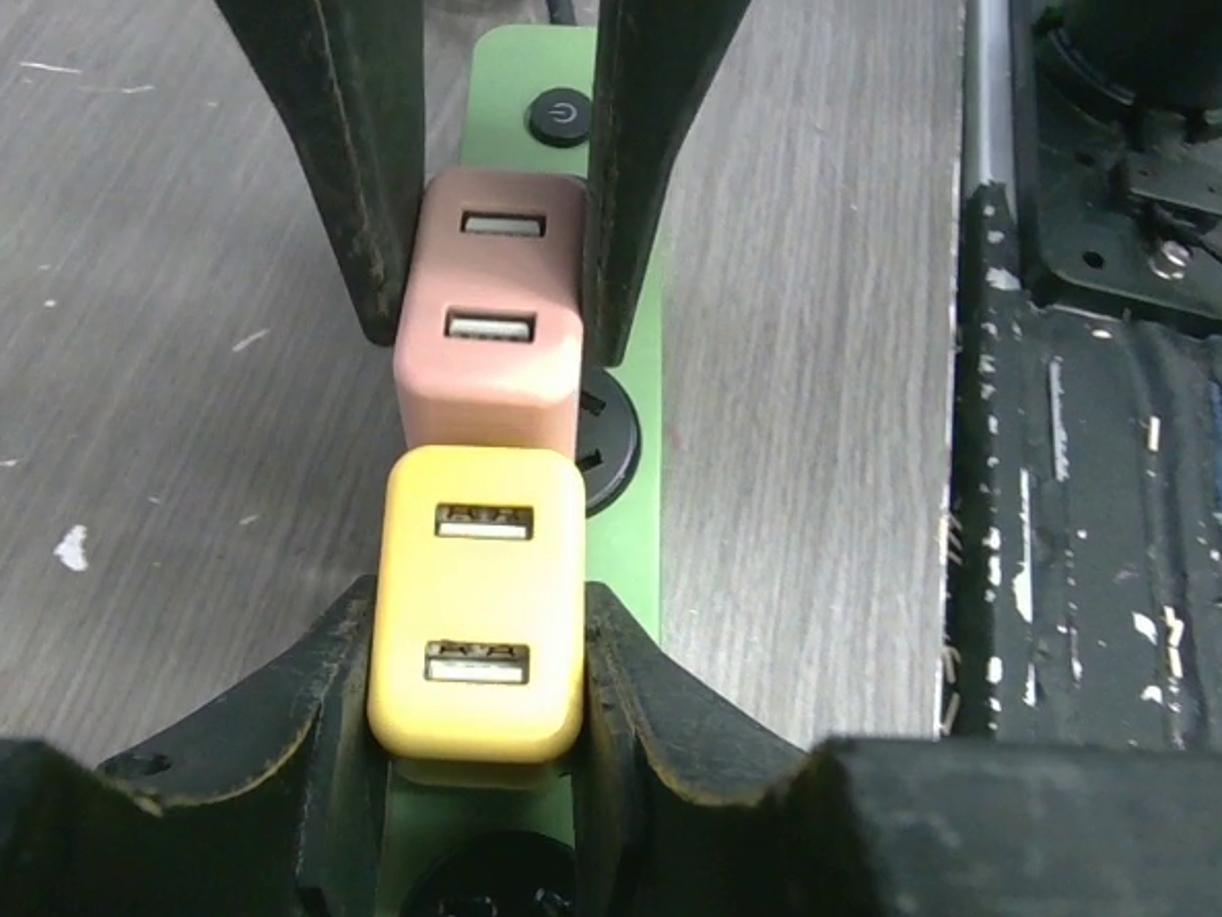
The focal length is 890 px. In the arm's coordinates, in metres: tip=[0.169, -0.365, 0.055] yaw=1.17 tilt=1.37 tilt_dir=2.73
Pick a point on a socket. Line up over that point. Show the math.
Socket: pixel (608, 429)
Spot straight below the gripper: (475, 605)
Offset right in the image ≈ 0.025 m
Offset up in the image ≈ 0.036 m
Image right, in the arm's axes = (cos(yaw), sin(yaw)) = (cos(1.17), sin(1.17)) = (0.390, 0.921)
Image up, in the arm's axes = (-sin(yaw), cos(yaw)) = (-0.921, 0.390)
Move = offset right · image right + offset up · image up = 0.025 · (0.390, 0.921) + 0.036 · (-0.921, 0.390) = (-0.023, 0.037) m
Target = tip + move = (0.169, -0.365) + (-0.023, 0.037) = (0.146, -0.328) m
Distance to move = √((-0.023)² + 0.037²) = 0.044 m
Lined up to begin with (within 0.02 m)? 0.044 ≥ 0.02, so no
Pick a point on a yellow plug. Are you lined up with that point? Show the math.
Yellow plug: pixel (481, 596)
Spot straight below the gripper: (475, 605)
Offset right in the image ≈ 0.000 m
Offset up in the image ≈ -0.014 m
Image right, in the arm's axes = (cos(yaw), sin(yaw)) = (cos(1.17), sin(1.17)) = (0.390, 0.921)
Image up, in the arm's axes = (-sin(yaw), cos(yaw)) = (-0.921, 0.390)
Move = offset right · image right + offset up · image up = 0.000 · (0.390, 0.921) + (-0.014) · (-0.921, 0.390) = (0.013, -0.005) m
Target = tip + move = (0.169, -0.365) + (0.013, -0.005) = (0.182, -0.370) m
Distance to move = √(0.013² + (-0.005)²) = 0.014 m
Lined up (within 0.02 m)? 0.014 < 0.02, so yes
